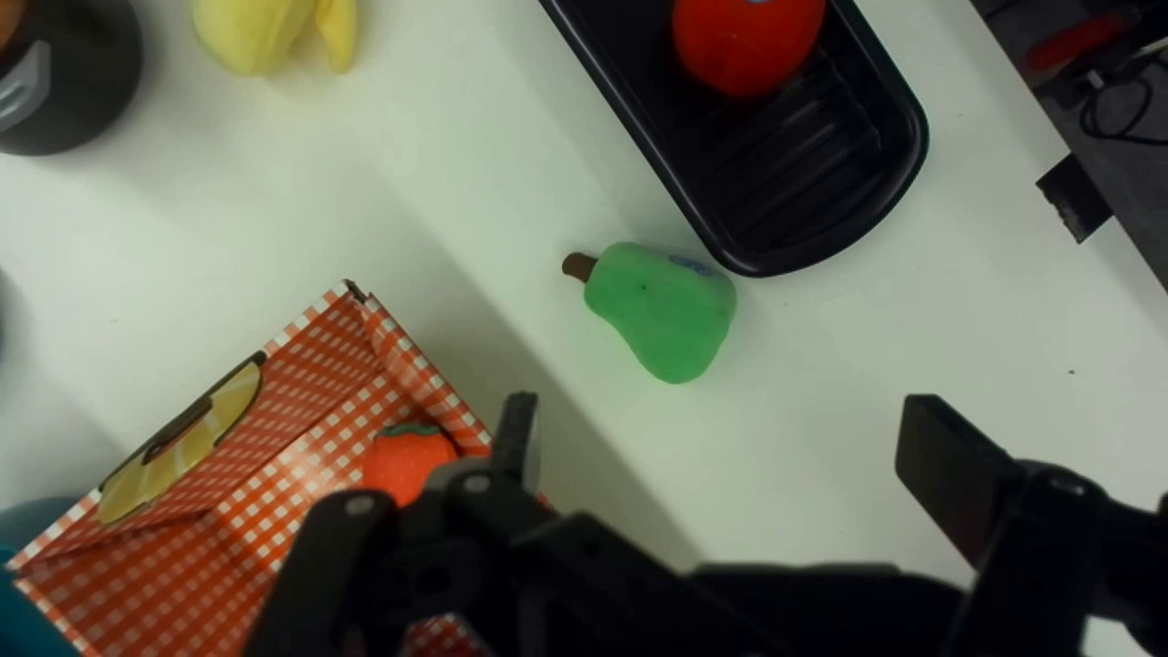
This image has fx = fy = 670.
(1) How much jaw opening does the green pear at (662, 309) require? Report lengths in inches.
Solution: About 2.2 inches
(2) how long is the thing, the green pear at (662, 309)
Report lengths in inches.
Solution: About 3.2 inches
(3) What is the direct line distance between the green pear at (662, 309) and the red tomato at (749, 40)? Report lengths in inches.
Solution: About 5.6 inches
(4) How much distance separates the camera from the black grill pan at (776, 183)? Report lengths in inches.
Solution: About 15.9 inches
